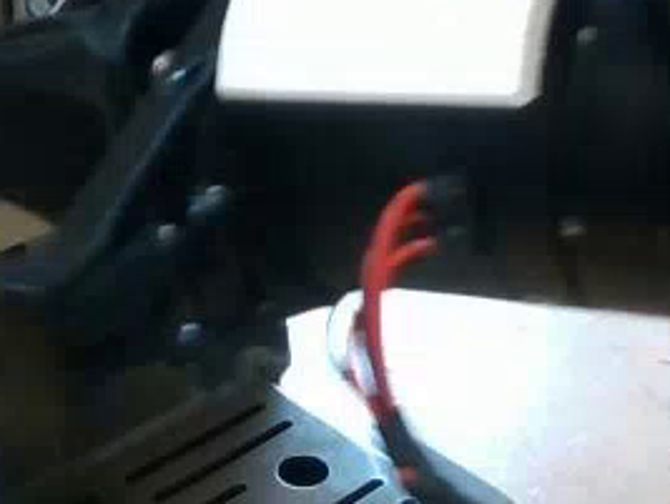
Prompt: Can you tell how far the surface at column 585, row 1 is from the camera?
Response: 8.7 inches

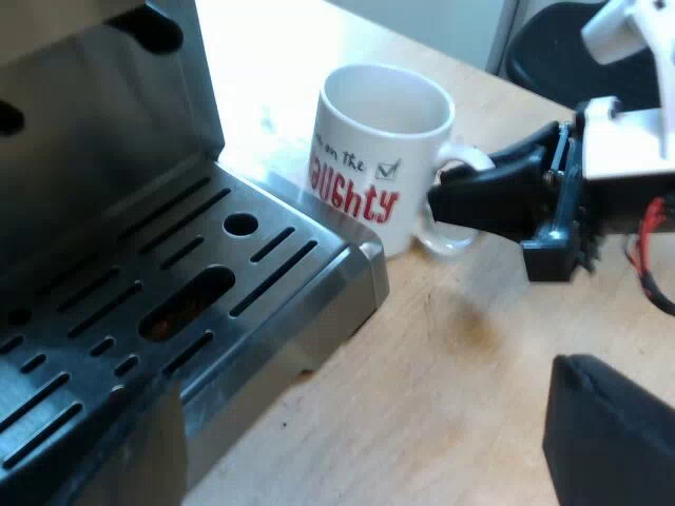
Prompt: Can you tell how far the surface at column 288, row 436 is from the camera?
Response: 12.9 inches

